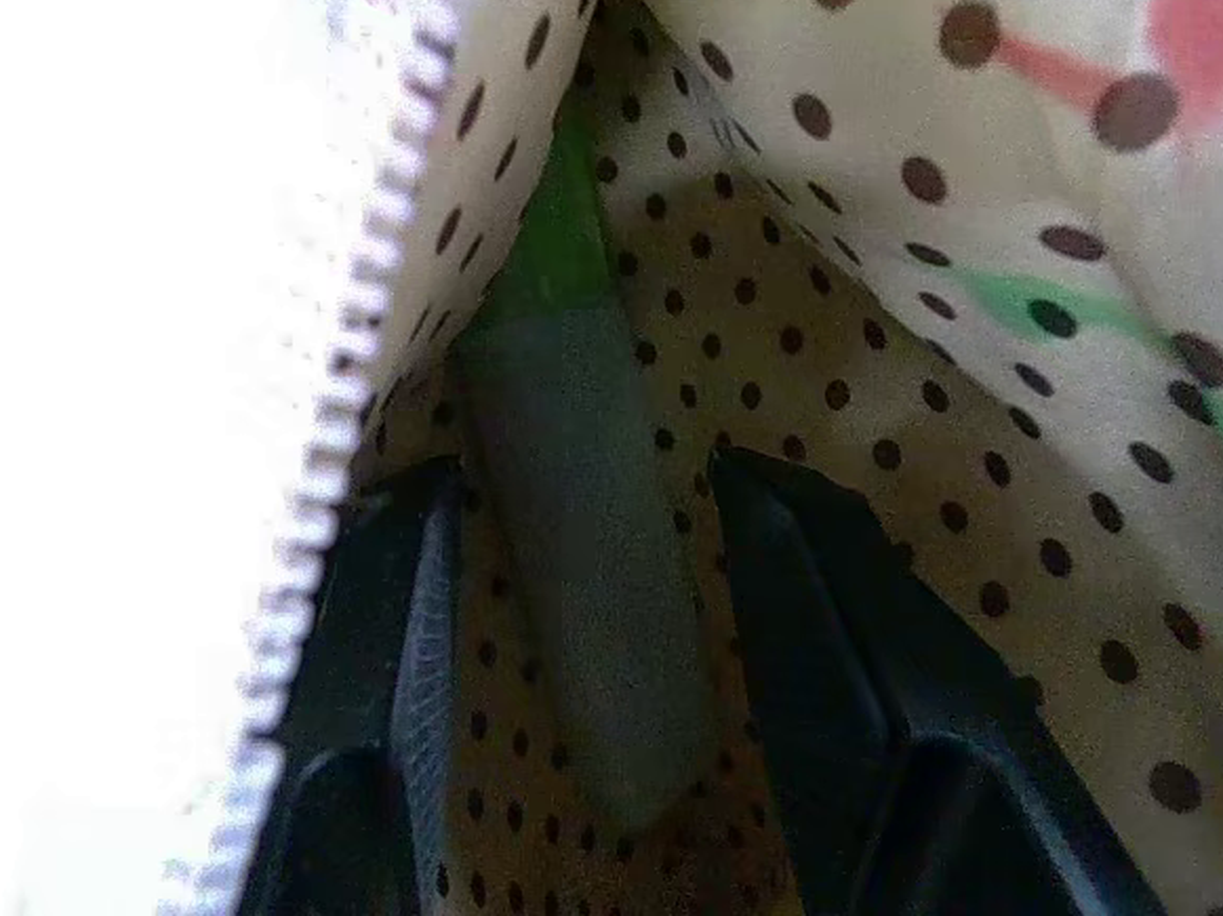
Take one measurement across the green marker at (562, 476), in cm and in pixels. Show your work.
Physical size ≈ 2.2 cm
Endpoints: (488, 493), (652, 457)
Apparent size = √((652 - 488)² + (493 - 457)²) = 168 px
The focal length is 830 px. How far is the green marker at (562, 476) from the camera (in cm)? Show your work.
Distance = focal length × physical size / apparent size = 830 × 2.2 / 168 = 10.9 cm
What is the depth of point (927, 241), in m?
0.073
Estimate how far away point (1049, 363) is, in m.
0.078
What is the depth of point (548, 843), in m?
0.115
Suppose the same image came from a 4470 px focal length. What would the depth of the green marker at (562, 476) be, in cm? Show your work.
Distance = focal length × physical size / apparent size = 4470 × 2.2 / 168 = 58.5 cm
